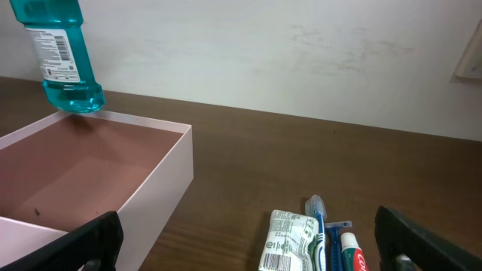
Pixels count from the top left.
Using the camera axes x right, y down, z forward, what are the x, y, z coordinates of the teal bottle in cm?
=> (-19.2, -11.8, 24.6)
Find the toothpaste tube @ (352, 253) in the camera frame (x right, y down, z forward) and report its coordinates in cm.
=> (12.0, 12.6, 25.6)
